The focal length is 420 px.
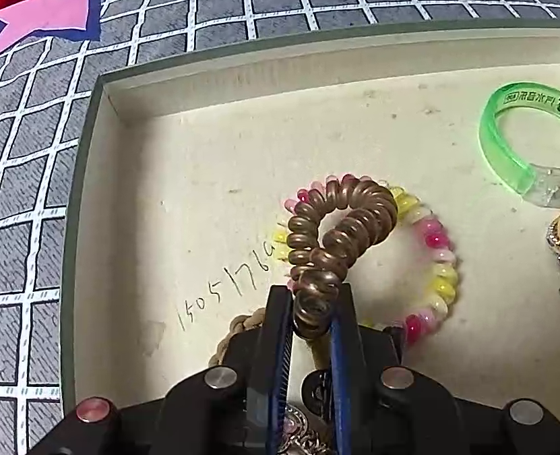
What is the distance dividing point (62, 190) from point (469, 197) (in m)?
0.189

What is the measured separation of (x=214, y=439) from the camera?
68 mm

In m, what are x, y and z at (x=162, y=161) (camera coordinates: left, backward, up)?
(0.055, -0.186, 0.030)

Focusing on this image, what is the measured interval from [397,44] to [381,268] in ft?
0.377

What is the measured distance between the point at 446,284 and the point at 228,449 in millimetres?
100

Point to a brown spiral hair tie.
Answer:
[331, 236]

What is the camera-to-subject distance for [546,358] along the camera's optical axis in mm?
126

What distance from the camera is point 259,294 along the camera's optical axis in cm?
15.0

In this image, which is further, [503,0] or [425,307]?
[503,0]

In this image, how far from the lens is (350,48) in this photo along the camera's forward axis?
187 mm

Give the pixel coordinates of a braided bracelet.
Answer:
[234, 329]

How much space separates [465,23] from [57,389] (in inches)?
10.11

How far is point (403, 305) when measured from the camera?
0.141 metres

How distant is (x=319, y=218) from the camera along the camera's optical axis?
14.6 centimetres

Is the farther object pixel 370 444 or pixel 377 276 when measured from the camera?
pixel 377 276

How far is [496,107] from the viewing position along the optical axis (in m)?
0.176

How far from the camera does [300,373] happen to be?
130 mm

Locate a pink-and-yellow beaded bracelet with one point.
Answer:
(433,261)

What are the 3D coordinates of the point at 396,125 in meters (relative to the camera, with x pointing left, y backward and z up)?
(-0.055, -0.186, 0.048)

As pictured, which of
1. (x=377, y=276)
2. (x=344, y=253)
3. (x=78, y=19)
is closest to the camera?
(x=344, y=253)

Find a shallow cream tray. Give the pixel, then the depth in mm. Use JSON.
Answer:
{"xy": [187, 134], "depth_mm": 193}
